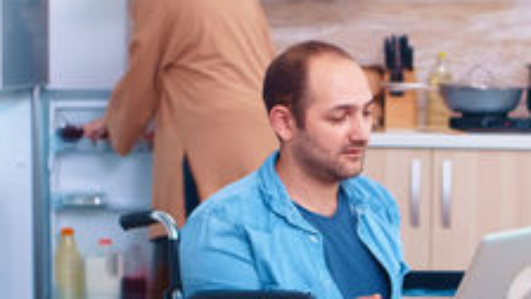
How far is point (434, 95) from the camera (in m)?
5.25
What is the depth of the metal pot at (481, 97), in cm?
499.2
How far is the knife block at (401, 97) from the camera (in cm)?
514.1
